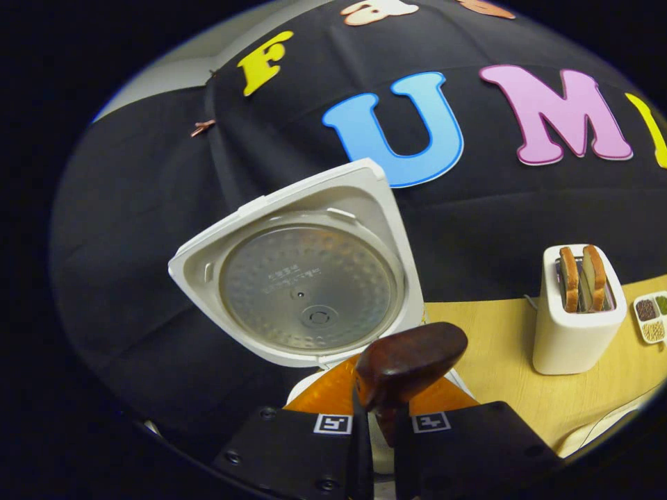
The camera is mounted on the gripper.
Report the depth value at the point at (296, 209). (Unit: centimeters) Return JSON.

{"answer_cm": 18.4}

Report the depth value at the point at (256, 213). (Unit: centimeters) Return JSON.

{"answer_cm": 17.5}

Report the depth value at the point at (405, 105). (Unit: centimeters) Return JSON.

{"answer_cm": 37.1}

